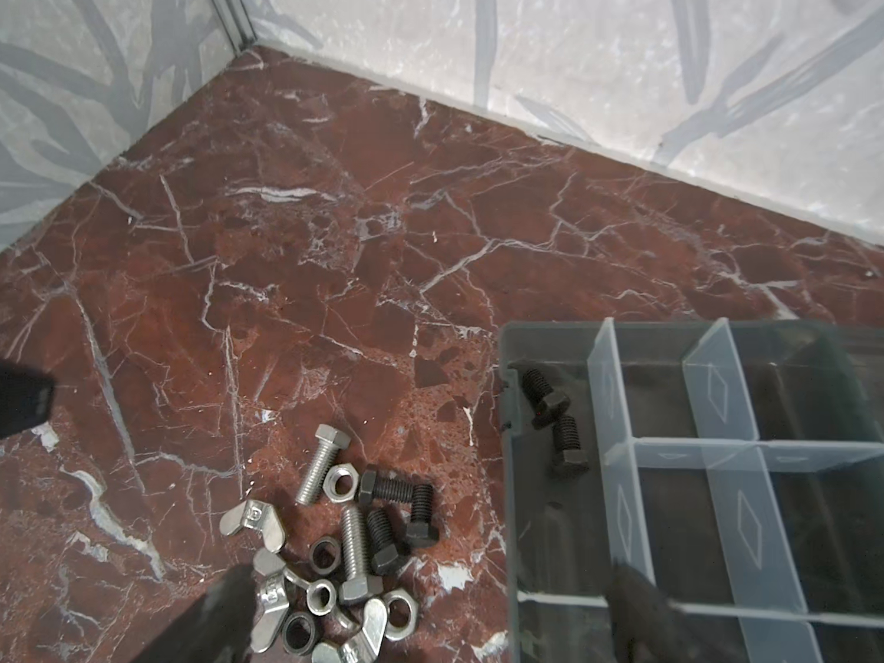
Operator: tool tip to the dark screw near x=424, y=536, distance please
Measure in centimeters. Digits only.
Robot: 15.2
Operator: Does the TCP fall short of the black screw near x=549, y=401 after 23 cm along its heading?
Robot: Nope.
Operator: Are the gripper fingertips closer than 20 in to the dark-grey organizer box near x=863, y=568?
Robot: Yep.
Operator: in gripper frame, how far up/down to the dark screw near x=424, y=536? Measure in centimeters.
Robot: down by 11.0
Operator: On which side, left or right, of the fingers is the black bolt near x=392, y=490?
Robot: left
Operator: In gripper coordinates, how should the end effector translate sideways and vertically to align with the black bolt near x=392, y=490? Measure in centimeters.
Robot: left by 2.0, down by 10.2
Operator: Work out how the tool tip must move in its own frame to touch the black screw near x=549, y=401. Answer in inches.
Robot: right by 3.3, down by 2.2, forward by 6.2
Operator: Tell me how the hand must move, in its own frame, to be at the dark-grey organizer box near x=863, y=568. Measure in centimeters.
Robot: right by 23.9, down by 10.5, forward by 8.0
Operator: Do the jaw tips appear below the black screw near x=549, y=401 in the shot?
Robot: Yep.
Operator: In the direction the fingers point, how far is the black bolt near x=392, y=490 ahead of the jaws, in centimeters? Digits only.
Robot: 13.4
